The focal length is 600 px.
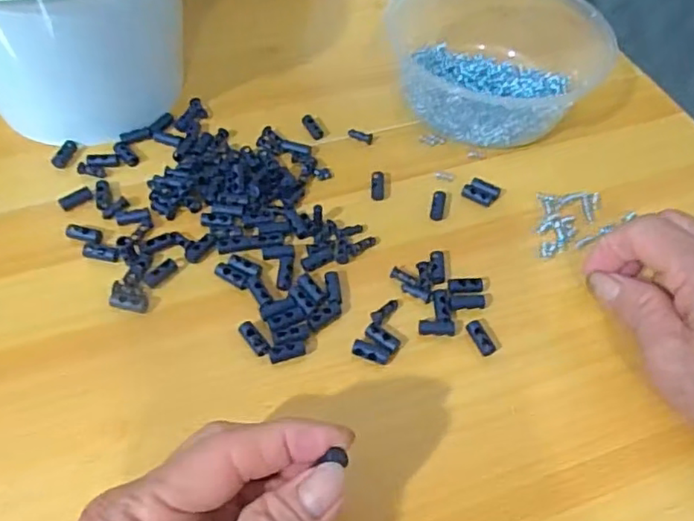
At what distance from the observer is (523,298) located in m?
0.32

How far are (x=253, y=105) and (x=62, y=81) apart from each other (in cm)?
11.6

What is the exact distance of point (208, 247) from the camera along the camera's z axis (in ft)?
1.07

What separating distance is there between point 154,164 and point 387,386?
197mm

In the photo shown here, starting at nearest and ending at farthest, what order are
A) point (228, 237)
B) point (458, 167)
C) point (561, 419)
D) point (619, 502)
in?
point (619, 502) < point (561, 419) < point (228, 237) < point (458, 167)

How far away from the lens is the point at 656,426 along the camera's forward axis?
279 mm

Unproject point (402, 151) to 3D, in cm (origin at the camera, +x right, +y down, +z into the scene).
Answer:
(3.6, -7.0, 38.4)

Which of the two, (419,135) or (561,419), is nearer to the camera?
(561,419)

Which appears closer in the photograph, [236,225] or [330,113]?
[236,225]

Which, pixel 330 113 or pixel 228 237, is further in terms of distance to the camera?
pixel 330 113

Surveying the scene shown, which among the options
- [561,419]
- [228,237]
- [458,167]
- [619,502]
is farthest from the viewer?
[458,167]

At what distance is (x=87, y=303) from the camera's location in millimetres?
303

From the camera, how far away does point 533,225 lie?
35.2 centimetres

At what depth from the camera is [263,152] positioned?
0.37m

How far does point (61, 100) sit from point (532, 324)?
0.30m

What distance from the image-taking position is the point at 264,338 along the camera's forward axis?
295 mm

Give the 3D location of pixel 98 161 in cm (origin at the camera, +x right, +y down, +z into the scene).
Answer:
(-15.2, -6.1, 36.3)

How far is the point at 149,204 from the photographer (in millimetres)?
344

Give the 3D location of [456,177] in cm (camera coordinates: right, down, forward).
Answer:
(6.7, -5.1, 36.8)

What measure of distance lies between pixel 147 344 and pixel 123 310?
2.3 cm

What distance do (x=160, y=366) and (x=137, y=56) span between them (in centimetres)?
19.1

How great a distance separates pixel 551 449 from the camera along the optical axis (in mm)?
272

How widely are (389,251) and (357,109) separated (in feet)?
0.40
